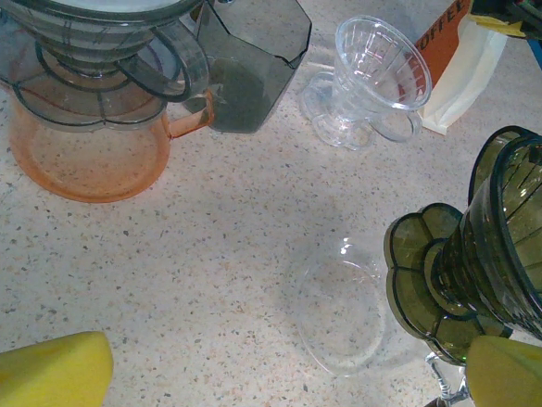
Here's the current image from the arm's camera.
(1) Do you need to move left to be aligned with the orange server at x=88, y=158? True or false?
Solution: true
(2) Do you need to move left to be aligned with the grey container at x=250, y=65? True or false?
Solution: true
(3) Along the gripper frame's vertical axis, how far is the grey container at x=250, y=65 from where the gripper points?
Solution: up by 5.6 centimeters
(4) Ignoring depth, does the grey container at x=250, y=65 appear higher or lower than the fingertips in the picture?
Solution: higher
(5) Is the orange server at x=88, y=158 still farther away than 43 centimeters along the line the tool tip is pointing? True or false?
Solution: false
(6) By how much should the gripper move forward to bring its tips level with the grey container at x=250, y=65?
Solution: 21.3 centimeters
